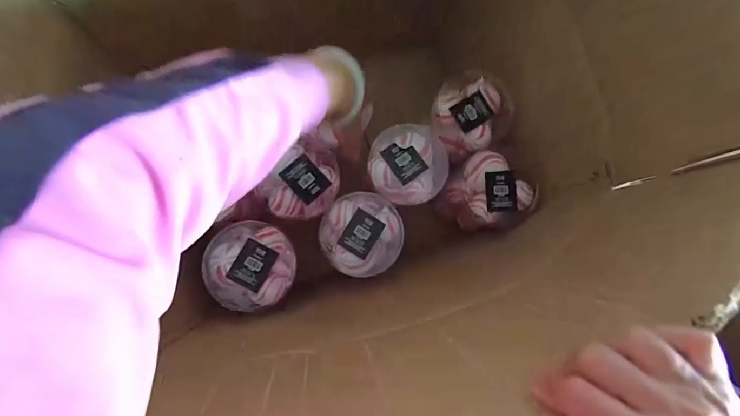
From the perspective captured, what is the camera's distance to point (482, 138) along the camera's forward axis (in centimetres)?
58.8

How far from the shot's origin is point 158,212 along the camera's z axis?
6.76 inches

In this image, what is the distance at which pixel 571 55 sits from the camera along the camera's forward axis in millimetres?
500

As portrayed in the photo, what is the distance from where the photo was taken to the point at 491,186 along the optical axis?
1.877ft

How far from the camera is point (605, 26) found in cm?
45.2

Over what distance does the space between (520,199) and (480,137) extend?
0.116 metres

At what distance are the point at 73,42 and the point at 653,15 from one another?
64.0 centimetres

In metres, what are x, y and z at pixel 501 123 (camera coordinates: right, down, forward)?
(0.218, -0.139, 0.606)

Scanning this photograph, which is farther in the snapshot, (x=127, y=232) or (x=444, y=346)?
(x=444, y=346)

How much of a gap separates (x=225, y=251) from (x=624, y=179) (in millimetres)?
521

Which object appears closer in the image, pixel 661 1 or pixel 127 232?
pixel 127 232

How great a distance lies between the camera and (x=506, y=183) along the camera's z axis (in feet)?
1.905

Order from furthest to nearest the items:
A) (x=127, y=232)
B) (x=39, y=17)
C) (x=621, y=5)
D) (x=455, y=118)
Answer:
1. (x=455, y=118)
2. (x=621, y=5)
3. (x=39, y=17)
4. (x=127, y=232)

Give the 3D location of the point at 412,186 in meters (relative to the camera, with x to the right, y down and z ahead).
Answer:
(0.065, -0.034, 0.561)

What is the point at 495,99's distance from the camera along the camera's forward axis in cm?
60.5

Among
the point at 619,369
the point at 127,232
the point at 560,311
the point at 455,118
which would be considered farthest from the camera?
the point at 455,118

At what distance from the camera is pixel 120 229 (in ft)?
0.480

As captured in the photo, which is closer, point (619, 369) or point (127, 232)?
point (127, 232)

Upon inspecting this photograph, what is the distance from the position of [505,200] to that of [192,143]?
492 millimetres

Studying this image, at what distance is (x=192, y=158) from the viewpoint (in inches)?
7.26

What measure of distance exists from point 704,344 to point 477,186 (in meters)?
0.398

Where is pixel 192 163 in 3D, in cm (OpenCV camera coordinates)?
(-8.9, -2.2, 18.4)

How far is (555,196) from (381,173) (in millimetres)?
256
